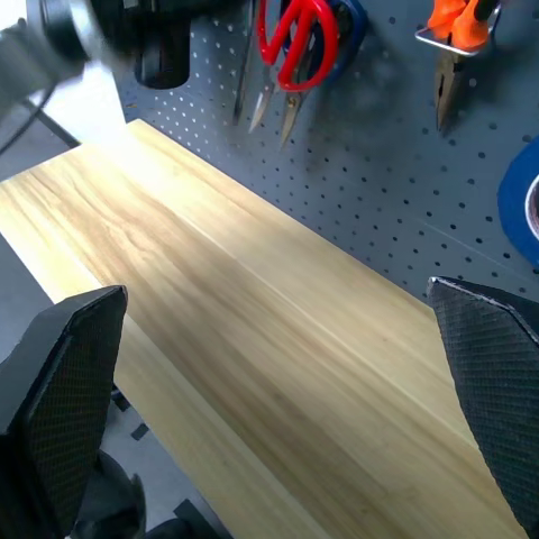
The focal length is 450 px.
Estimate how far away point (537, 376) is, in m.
0.068
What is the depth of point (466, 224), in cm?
38.9
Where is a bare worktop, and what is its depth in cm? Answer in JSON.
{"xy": [255, 359], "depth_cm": 43.8}
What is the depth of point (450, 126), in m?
0.341
